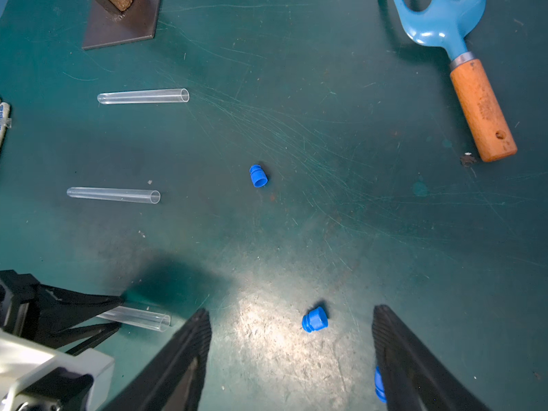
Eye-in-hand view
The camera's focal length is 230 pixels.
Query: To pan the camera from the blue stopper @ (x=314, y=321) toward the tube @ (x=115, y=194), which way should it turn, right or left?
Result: Left
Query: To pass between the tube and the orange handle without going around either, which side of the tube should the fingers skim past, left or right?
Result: Right
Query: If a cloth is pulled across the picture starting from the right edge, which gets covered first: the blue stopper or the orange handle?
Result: The orange handle
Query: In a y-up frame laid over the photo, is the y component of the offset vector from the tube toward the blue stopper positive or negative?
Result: Negative
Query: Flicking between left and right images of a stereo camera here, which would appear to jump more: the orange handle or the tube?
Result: The orange handle
